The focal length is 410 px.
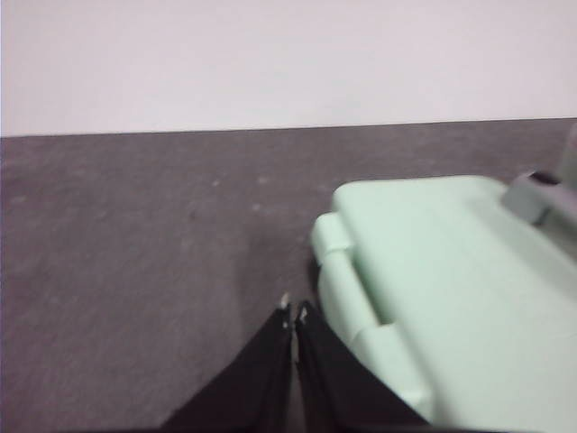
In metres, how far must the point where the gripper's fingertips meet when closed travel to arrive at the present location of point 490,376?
0.13

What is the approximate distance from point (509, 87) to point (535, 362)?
0.71 meters

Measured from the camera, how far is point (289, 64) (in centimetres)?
67.1

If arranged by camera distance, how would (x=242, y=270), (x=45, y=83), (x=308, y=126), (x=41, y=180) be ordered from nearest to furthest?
(x=242, y=270), (x=41, y=180), (x=45, y=83), (x=308, y=126)

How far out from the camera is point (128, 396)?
28.1cm

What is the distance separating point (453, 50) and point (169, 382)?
0.69 meters

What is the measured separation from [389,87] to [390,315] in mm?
572

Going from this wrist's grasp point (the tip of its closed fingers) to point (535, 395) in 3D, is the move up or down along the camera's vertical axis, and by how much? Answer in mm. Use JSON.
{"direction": "down", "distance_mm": 55}

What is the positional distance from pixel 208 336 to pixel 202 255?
10.5 cm

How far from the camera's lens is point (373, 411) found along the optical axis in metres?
0.07

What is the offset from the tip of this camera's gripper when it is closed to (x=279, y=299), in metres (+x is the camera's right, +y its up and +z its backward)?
(-0.016, -0.044, -0.242)

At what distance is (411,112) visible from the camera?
76.4 centimetres

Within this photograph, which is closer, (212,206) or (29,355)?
(29,355)

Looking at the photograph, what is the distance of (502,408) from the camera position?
18.8cm

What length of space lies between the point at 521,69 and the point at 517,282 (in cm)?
65.4

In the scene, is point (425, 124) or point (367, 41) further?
point (425, 124)

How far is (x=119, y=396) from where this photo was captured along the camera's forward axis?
11.05 inches

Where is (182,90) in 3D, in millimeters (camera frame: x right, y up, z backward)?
(-181, 203, -660)

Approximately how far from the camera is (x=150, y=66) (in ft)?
2.07

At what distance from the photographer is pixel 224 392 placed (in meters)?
0.07

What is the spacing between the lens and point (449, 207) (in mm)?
338

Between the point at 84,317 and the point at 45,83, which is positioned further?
the point at 45,83

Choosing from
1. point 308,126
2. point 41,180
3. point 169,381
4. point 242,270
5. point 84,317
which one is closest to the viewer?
point 169,381

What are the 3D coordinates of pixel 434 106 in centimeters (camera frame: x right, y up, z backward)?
(25.9, 20.6, -76.7)

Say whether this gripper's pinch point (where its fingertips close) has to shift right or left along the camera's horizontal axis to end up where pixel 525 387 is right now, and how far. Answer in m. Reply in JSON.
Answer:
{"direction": "right", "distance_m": 0.110}

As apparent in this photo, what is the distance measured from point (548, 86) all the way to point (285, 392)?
35.36 inches

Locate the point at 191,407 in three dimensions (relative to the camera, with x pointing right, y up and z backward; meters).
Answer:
(-0.018, -0.033, -0.072)
